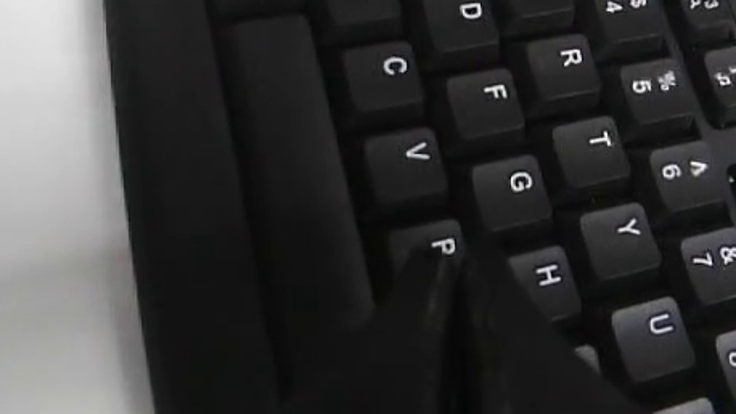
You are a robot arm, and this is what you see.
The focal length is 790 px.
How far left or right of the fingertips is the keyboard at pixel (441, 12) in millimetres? Maybe 2 mm left.
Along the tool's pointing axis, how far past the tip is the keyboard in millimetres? 63 mm ahead.
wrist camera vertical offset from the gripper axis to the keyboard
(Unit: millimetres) Roughly 38 mm up.
